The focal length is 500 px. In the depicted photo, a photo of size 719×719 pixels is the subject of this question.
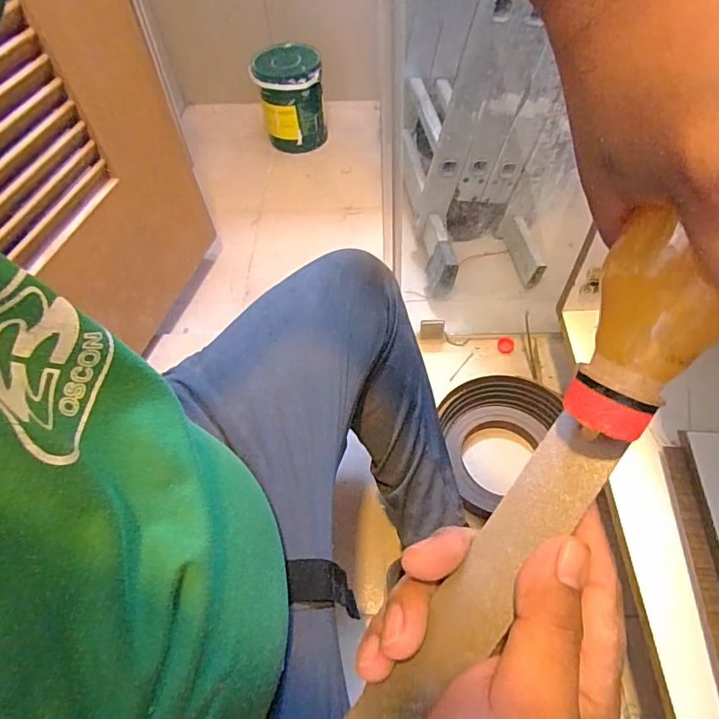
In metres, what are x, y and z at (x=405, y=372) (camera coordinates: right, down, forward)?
(0.057, 0.016, 0.613)

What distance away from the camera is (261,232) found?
1255mm

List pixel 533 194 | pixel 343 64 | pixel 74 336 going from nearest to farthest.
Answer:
pixel 74 336, pixel 533 194, pixel 343 64

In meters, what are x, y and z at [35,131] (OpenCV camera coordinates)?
(-0.436, -0.307, 0.678)

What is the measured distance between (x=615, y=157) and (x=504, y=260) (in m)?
0.96

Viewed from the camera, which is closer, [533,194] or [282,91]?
[533,194]

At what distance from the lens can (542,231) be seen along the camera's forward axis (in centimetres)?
111.1

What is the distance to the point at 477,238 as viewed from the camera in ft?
3.75

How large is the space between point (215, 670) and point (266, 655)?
0.06m

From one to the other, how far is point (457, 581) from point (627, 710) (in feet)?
2.06

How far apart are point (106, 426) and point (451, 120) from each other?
0.89m

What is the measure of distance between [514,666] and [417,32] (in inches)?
58.14

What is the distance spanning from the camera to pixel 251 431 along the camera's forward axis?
18.93 inches

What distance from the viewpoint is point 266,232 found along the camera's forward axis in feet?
4.11

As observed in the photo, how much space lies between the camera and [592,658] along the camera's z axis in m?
0.17

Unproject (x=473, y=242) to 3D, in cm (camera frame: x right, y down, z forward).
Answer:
(26.8, -27.3, 115.0)

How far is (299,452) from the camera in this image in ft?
1.53

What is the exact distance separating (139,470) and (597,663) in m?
0.24

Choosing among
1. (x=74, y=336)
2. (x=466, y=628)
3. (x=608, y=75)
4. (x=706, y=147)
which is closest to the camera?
(x=706, y=147)

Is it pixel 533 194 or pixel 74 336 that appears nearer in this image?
pixel 74 336

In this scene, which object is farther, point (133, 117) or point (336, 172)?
point (336, 172)

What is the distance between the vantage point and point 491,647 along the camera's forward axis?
18.0 centimetres

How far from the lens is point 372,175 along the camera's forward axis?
1.30m
